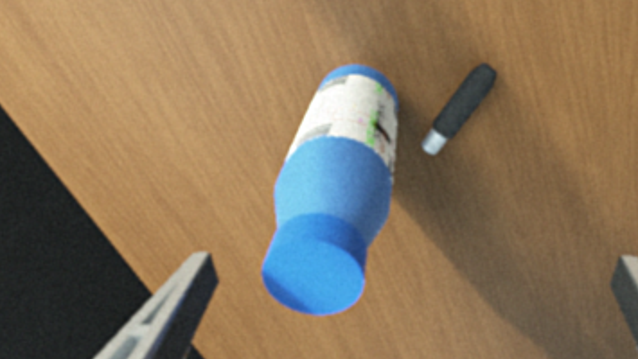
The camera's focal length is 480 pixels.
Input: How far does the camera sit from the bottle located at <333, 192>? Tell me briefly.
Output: Maybe 15.4cm.
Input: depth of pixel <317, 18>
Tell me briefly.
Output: 23.2cm from the camera.
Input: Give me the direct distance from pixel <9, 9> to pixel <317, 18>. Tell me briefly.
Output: approx 14.6cm
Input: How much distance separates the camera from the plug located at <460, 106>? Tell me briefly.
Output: The camera is 22.7cm from the plug located at <460, 106>.
